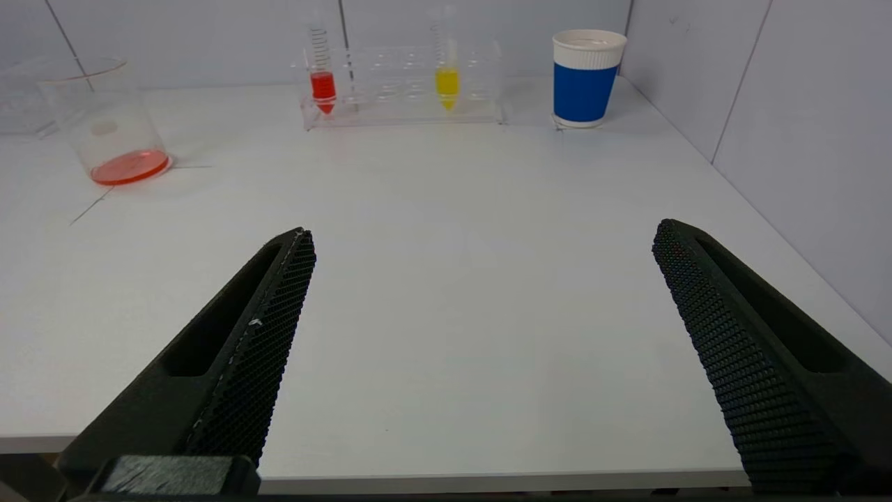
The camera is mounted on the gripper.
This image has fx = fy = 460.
Q: From this photo, how wide is the cup @ (x=587, y=47)? Measure in inches.
A: 2.5 inches.
Q: What does the cup @ (x=587, y=47) measure lengthwise? Measure in inches.
A: 4.3 inches.
